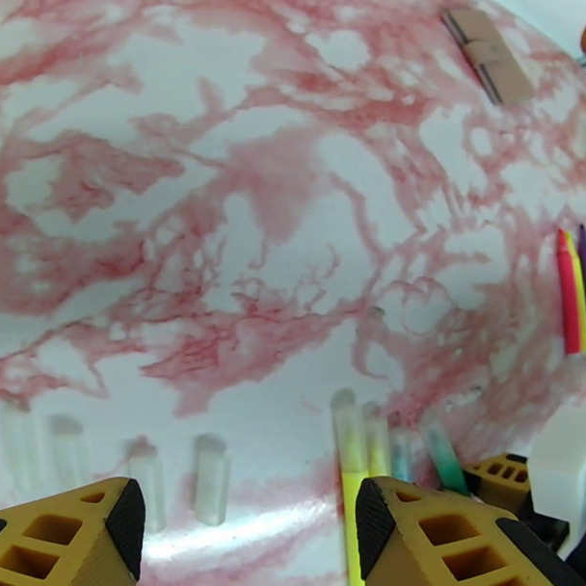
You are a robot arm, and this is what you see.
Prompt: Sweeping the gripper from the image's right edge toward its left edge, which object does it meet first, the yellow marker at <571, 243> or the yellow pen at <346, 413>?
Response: the yellow marker

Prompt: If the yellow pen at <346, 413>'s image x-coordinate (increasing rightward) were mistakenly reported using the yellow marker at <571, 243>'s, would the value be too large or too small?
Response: too large

